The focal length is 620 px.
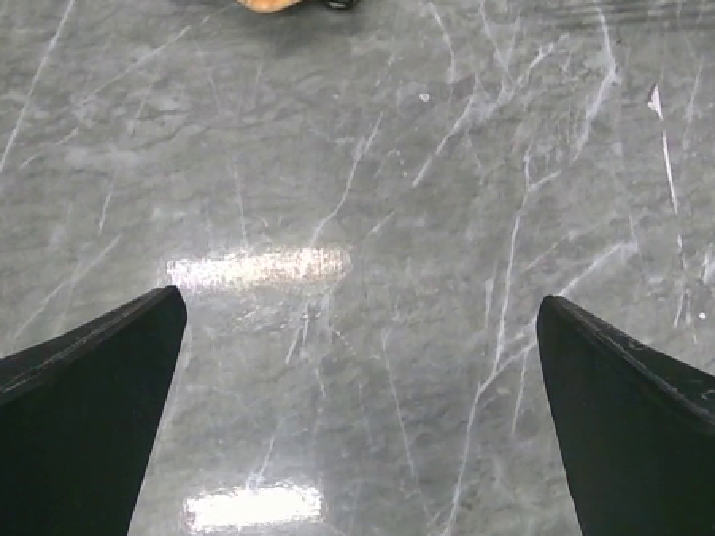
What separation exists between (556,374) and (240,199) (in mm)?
331

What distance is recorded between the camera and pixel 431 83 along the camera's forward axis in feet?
1.465

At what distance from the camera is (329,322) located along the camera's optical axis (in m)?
0.429

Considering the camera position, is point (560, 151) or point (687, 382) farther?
point (560, 151)

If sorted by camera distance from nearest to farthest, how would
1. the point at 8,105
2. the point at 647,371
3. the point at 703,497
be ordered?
the point at 703,497 → the point at 647,371 → the point at 8,105

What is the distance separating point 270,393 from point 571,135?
28.2 cm

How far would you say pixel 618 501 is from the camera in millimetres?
98

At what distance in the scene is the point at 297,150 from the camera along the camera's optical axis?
438mm

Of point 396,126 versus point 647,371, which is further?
point 396,126

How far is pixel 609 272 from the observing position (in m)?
0.441

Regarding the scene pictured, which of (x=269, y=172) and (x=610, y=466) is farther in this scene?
(x=269, y=172)

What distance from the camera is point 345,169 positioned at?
0.438 m

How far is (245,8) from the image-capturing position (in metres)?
0.444

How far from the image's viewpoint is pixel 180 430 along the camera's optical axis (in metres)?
0.419

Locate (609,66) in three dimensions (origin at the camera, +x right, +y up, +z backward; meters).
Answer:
(0.191, 0.153, -0.454)

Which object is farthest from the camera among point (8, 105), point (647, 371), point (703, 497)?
point (8, 105)

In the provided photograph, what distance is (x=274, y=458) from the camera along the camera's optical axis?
42.0 centimetres

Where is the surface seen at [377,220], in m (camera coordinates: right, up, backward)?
(0.014, 0.034, -0.436)

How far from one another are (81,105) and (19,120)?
0.139ft

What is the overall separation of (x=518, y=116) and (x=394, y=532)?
0.302 meters

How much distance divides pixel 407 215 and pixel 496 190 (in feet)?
0.222

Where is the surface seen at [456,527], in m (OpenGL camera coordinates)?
(0.067, -0.173, -0.422)

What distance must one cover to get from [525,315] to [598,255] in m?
0.070
